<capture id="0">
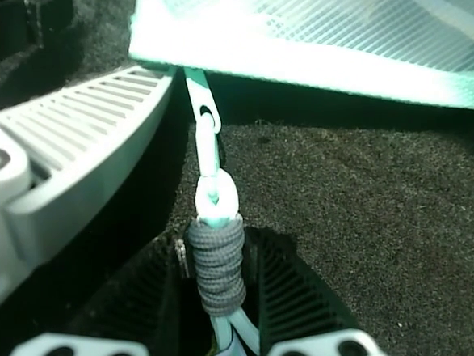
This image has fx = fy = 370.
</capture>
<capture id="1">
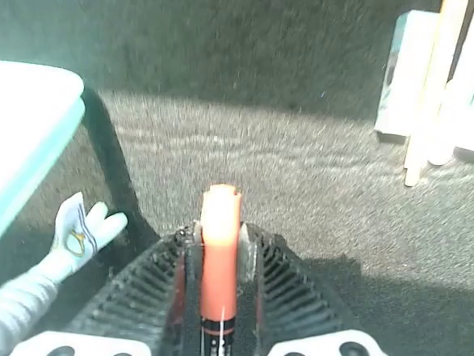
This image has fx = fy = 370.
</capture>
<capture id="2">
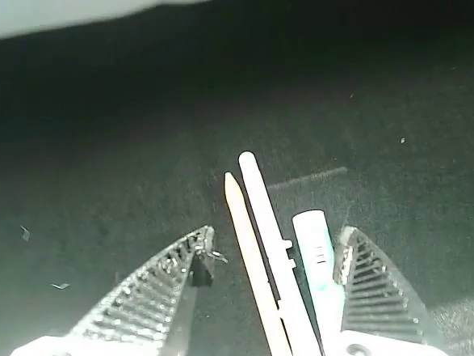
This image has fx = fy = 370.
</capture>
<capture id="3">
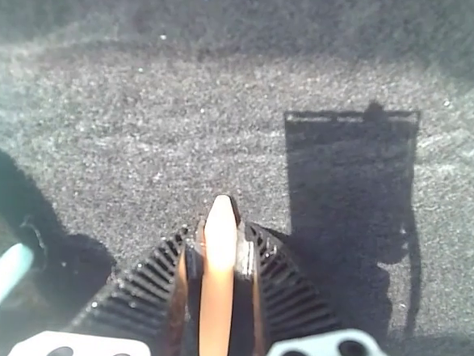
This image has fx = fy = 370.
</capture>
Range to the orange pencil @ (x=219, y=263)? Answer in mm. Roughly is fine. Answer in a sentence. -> It's 119 mm away.
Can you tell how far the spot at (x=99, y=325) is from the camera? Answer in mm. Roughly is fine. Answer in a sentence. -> I'd say 90 mm.
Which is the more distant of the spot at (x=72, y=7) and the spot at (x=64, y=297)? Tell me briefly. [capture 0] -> Probably the spot at (x=64, y=297).
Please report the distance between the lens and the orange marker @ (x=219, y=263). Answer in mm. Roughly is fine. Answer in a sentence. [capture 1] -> The camera is 127 mm from the orange marker @ (x=219, y=263).
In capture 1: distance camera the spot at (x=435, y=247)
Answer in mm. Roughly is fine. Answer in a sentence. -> It's about 234 mm away.
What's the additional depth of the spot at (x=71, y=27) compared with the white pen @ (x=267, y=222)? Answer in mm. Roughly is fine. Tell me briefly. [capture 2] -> Looks like 50 mm.
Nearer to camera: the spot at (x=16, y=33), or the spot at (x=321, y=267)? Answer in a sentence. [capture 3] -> The nearer one is the spot at (x=16, y=33).
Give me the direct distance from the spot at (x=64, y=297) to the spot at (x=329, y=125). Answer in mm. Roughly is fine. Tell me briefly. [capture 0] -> Looks like 130 mm.
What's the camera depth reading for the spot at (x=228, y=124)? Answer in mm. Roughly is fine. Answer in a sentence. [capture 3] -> It's roughly 102 mm from the lens.
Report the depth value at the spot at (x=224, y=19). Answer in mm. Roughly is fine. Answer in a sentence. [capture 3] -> Its depth is about 89 mm.
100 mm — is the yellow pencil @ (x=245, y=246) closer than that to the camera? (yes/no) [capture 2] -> No.
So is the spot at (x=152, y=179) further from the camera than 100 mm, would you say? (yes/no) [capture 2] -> Yes.
